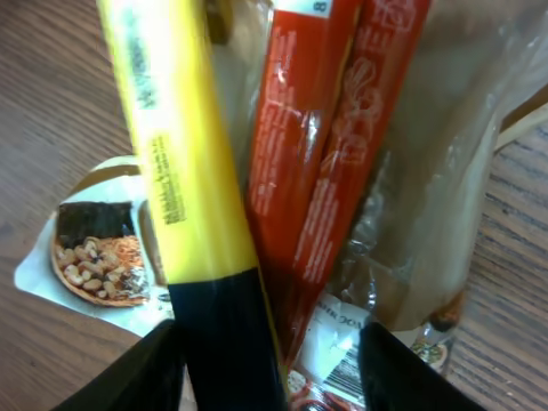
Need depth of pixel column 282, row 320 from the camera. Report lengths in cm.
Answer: Pixel column 282, row 320 sits about 8.6 centimetres away.
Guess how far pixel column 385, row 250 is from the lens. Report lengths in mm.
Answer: Approximately 88 millimetres.
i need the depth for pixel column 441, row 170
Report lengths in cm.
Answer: The camera is 8.4 centimetres from pixel column 441, row 170.
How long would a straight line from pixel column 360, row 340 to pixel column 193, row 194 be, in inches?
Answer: The distance is about 2.1 inches.
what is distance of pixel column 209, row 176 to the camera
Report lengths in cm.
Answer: Close to 7.9 centimetres.
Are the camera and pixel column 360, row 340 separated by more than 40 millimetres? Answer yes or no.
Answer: Yes.
